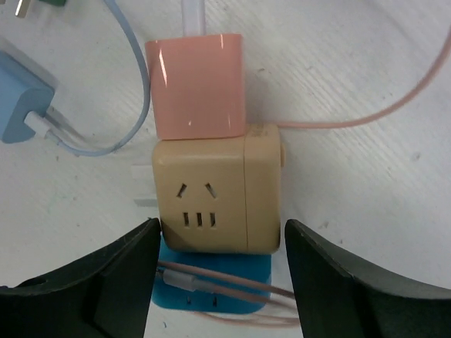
Query: If a tool sweeps the blue block at [7, 90] rightward in the camera image, does the blue block at [7, 90] get closer to the beige socket cube at [217, 185]?
Result: Yes
Query: Which one, the beige socket cube at [217, 185] or the blue block at [7, 90], is not the leftmost of the two?
Result: The beige socket cube
